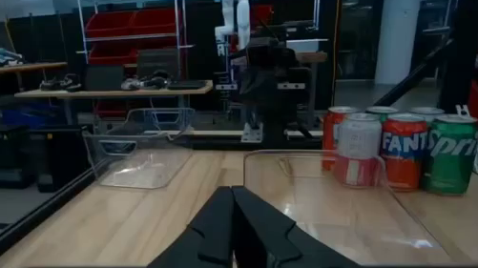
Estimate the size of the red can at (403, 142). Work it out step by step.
Physical size ≈ 12.6 cm
Edges: (400, 190), (406, 114)
Size in pixels = √((406 − 400)² + (190 − 114)²) = 76 px
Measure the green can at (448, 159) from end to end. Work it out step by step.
Physical size ≈ 12.6 cm
Edges: (441, 193), (459, 115)
Size in pixels = √((459 − 441)² + (193 − 115)²) = 80 px
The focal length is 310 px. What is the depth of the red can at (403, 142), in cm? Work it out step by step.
Distance = focal length × physical size ÷ size in pixels = 310 × 12.6 ÷ 76 = 51.4 cm
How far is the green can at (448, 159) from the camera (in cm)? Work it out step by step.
Distance = focal length × physical size ÷ size in pixels = 310 × 12.6 ÷ 80 = 48.8 cm
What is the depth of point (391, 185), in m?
0.518
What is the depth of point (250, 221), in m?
0.078
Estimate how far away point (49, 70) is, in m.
3.743
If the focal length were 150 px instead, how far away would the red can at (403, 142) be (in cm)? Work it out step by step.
Distance = focal length × physical size ÷ size in pixels = 150 × 12.6 ÷ 76 = 24.9 cm
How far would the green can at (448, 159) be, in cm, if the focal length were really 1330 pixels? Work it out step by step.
Distance = focal length × physical size ÷ size in pixels = 1330 × 12.6 ÷ 80 = 209.5 cm
